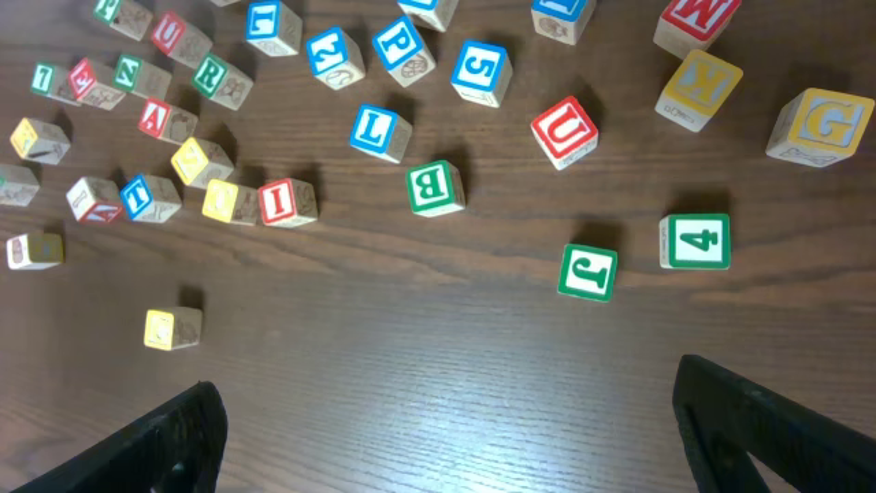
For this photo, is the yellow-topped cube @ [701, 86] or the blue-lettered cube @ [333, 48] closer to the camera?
the yellow-topped cube
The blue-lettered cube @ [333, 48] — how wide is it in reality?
1.5 inches
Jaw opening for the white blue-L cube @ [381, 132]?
1.5 inches
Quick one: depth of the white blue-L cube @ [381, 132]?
12.1 inches
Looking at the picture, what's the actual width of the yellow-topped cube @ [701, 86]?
1.2 inches
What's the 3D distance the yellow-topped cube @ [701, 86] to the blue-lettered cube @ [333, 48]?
9.5 inches
